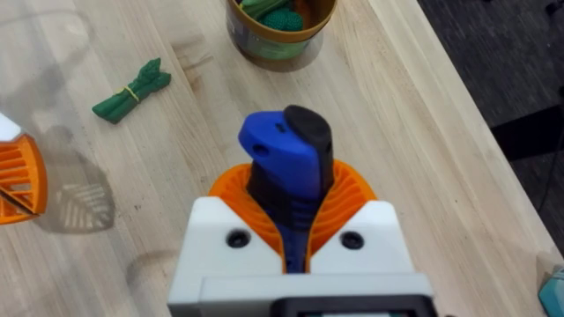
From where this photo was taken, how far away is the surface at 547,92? 179.8cm
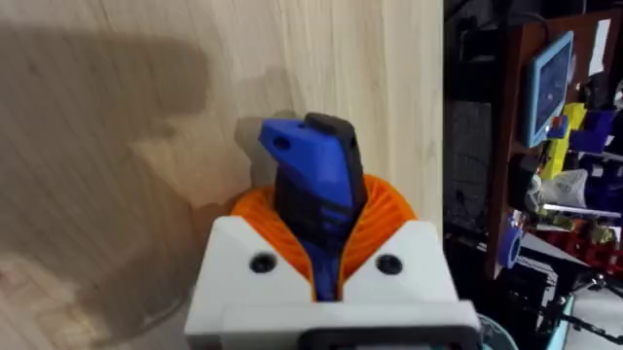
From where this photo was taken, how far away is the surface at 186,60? 14.9cm
